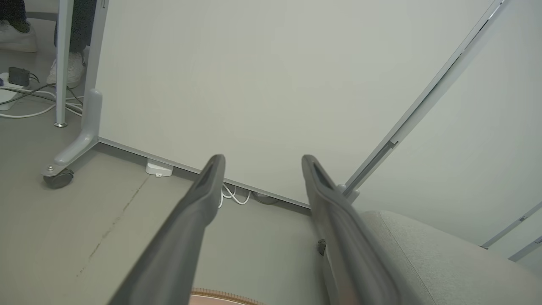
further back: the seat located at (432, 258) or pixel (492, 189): Pixel (492, 189).
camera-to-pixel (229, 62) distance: 23.8 inches.
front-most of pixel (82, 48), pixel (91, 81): Pixel (91, 81).
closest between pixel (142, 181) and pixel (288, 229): Pixel (142, 181).
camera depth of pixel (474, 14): 23.0 inches.
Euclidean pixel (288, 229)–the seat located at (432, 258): 19.6 inches.
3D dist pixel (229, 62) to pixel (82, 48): 33.8 inches.
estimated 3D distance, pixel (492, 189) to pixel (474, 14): 33.6 inches.
